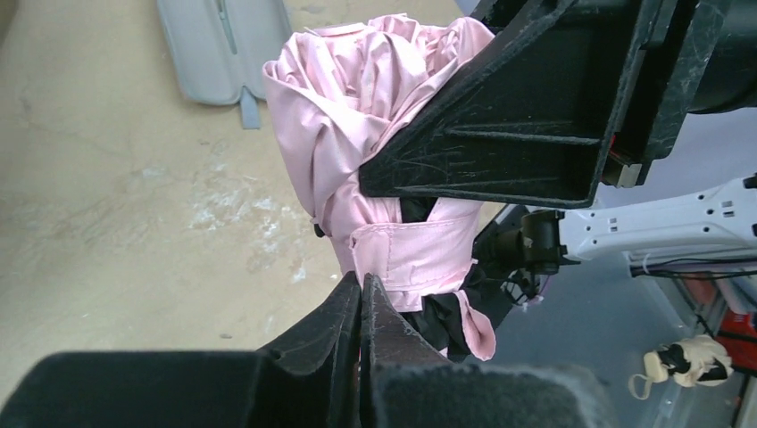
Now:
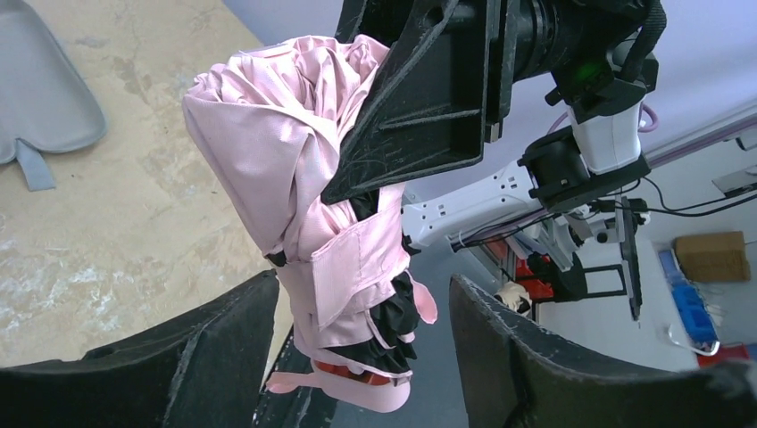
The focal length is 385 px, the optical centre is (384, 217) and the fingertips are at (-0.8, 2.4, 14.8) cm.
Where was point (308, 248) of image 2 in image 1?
[339, 229]
